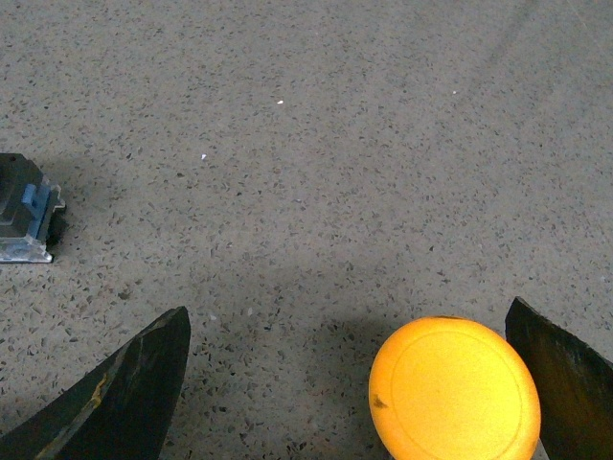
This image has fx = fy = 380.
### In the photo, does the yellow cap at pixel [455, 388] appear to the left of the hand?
No

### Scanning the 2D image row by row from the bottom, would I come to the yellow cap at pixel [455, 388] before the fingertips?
Yes

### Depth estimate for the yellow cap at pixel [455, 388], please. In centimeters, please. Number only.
7.9

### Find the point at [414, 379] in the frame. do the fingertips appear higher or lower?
Higher

